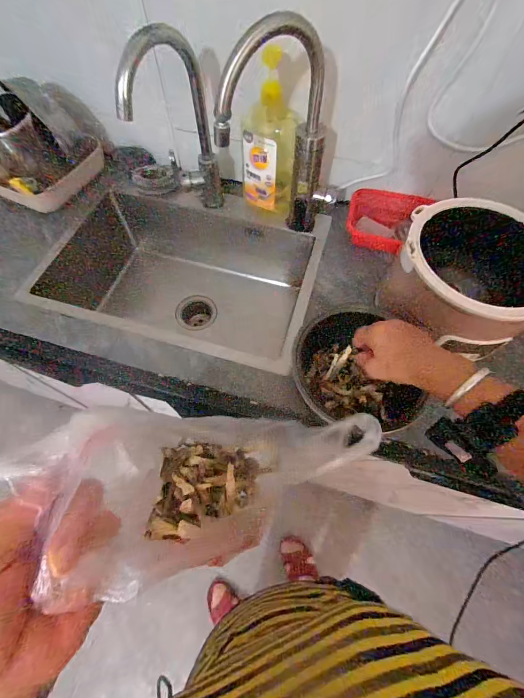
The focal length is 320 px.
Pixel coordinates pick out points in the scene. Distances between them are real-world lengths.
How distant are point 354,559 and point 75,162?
58.33 inches

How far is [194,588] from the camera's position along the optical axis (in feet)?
3.590

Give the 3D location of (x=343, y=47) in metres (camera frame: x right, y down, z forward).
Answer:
(0.141, -0.524, 0.550)

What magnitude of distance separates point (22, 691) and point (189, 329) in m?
0.755

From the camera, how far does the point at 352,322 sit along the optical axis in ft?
1.744

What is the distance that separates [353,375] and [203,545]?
0.329 meters

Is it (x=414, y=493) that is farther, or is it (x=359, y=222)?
(x=414, y=493)

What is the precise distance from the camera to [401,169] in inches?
25.85

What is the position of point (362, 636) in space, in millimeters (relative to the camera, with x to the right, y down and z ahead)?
(77, 222, 245)

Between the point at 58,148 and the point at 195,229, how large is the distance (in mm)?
353

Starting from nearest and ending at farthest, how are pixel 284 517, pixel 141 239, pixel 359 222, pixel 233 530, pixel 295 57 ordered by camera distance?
pixel 233 530
pixel 295 57
pixel 359 222
pixel 141 239
pixel 284 517

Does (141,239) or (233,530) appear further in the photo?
(141,239)

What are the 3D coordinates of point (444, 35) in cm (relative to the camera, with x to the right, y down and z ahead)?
(27.8, -47.9, 48.3)

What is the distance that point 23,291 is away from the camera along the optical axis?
2.124 feet

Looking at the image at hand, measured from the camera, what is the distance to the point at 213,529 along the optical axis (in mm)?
409

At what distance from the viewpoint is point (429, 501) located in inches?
41.53

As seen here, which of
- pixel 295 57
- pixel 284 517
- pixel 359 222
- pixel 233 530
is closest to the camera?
pixel 233 530

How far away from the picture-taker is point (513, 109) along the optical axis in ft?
1.671

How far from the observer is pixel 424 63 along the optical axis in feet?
1.704

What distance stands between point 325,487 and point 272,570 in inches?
13.65

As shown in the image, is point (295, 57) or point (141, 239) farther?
point (141, 239)

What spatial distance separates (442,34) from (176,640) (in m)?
1.608

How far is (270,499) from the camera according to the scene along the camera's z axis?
1259 mm
